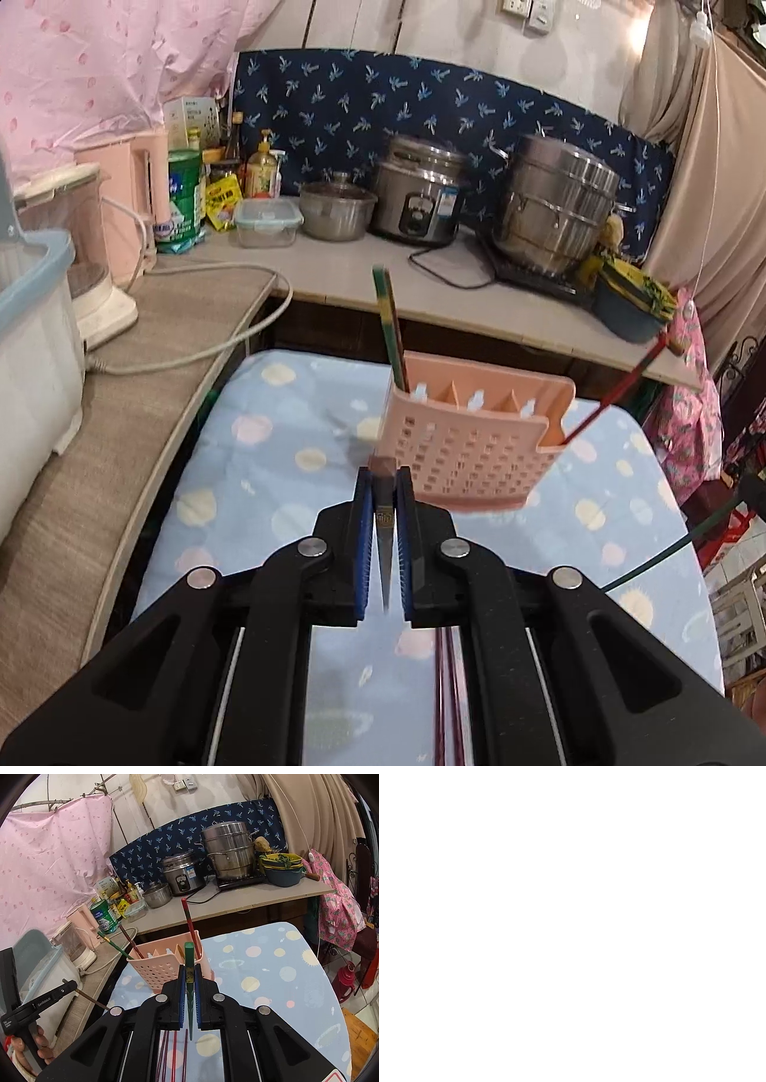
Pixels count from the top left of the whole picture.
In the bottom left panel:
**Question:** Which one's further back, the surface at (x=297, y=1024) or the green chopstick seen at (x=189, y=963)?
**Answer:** The surface at (x=297, y=1024).

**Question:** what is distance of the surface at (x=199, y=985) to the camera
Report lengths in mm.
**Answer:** Roughly 89 mm from the viewpoint.

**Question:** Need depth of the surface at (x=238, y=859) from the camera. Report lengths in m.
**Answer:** About 0.653 m.

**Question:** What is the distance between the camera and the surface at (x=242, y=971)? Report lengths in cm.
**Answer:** Roughly 36.7 cm from the viewpoint.

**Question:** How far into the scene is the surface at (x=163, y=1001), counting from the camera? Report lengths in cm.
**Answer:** Roughly 7.2 cm.

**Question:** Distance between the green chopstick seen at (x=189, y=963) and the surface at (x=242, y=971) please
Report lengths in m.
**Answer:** Roughly 0.305 m in a straight line.

